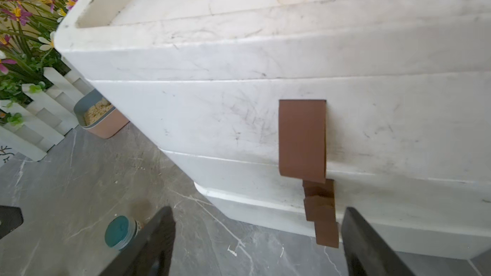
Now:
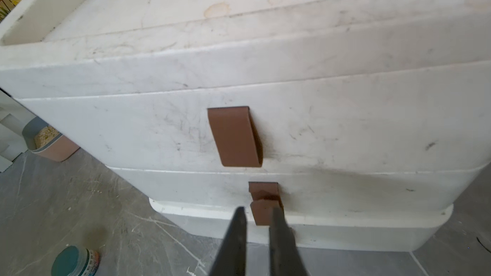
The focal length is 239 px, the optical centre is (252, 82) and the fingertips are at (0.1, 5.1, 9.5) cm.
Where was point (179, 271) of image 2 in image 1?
[220, 248]
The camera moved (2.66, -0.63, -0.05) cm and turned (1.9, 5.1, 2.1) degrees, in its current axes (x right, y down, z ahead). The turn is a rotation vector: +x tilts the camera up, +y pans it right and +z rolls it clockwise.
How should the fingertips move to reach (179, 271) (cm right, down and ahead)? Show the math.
Match in image 1: (220, 248)
Lens distortion: small
Corrected for the turn = (220, 248) rotated by (-1.9, -5.1, -2.1) degrees = (204, 264)
Disparity in x = 204 − 179 = 25 px
Pixels from centre = 204 − 252 = -48 px
Depth = (focal length × move right − pixels from centre × move ahead) ÷ disparity = (239 × 2.66 − (-48) × (-0.05)) ÷ 25 = (635.74 − 2.4) ÷ 25 = 633.34 ÷ 25 = 25.3 cm
Right of the camera ≈ -7.9 cm
Down from the camera ≈ 18.7 cm
From the fingertips = (right, down, depth) − fingertips = (-7.9, 18.7, 25.3) − (0.1, 5.1, 9.5) = (-8.0, 13.6, 15.8) cm
Would the fingertips close on that exact spot? no
